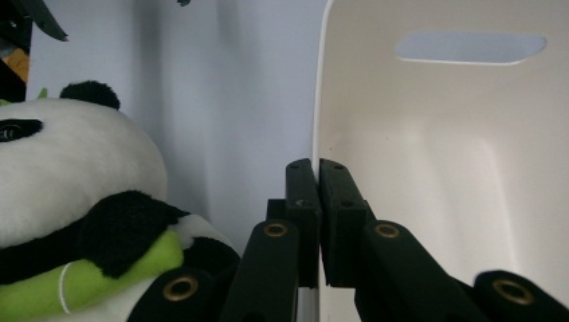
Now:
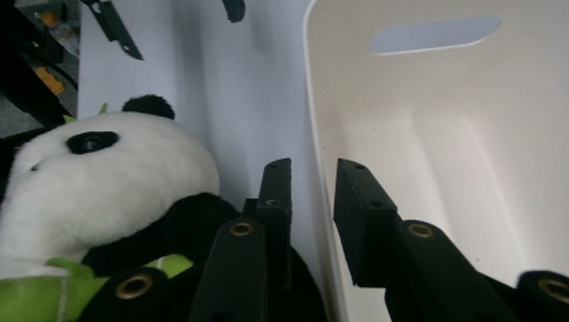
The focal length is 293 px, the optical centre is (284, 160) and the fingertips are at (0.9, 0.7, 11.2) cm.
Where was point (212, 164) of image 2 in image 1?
[159, 160]
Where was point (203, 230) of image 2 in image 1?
[117, 233]
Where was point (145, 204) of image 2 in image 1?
[64, 202]
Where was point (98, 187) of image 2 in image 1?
[4, 181]
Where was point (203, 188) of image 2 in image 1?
[137, 185]
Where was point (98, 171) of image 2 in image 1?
[7, 163]
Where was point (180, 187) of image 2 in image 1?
[109, 183]
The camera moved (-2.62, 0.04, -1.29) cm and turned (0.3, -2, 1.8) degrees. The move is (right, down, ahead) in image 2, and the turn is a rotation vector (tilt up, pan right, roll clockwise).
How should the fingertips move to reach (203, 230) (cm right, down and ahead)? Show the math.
Match in image 1: (117, 233)
Lens distortion: small
Corrected for the turn = (117, 233) rotated by (-0.3, 2, -1.8) degrees = (132, 238)
Parallax in x = 132 − 203 = -71 px
Pixels from centre = 132 − 284 = -152 px
Depth = (focal length × move right − pixels from centre × move ahead) / parallax = (293 × (-2.62) − (-152) × (-1.29)) / (-71) = (-767.66 − 196.08) / (-71) = -963.74 / (-71) = 13.6 cm
Right of the camera = (x − centre x) × depth / focal length = (203 − 284) × 13.6 / 293 = -3.8 cm
Down from the camera = (y − centre y) × depth / focal length = (230 − 160) × 13.6 / 293 = 3.2 cm
From the fingertips = (right, down, depth) − fingertips = (-3.8, 3.2, 13.6) − (0.9, 0.7, 11.2) = (-4.7, 2.5, 2.4) cm
Between the fingers? no
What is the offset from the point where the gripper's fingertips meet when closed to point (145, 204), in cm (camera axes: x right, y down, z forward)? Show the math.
Match in image 1: (64, 202)
Lens distortion: small
Corrected for the turn = (64, 202) rotated by (-0.3, 2, -1.8) degrees = (81, 209)
Parallax in x = 81 − 145 = -64 px
Pixels from centre = 81 − 284 = -203 px
Depth = (focal length × move right − pixels from centre × move ahead) / parallax = (293 × (-2.62) − (-203) × (-1.29)) / (-64) = (-767.66 − 261.87) / (-64) = -1029.53 / (-64) = 16.1 cm
Right of the camera = (x − centre x) × depth / focal length = (145 − 284) × 16.1 / 293 = -7.6 cm
Down from the camera = (y − centre y) × depth / focal length = (204 − 160) × 16.1 / 293 = 2.4 cm
From the fingertips = (right, down, depth) − fingertips = (-7.6, 2.4, 16.1) − (0.9, 0.7, 11.2) = (-8.5, 1.7, 4.9) cm
Between the fingers? no
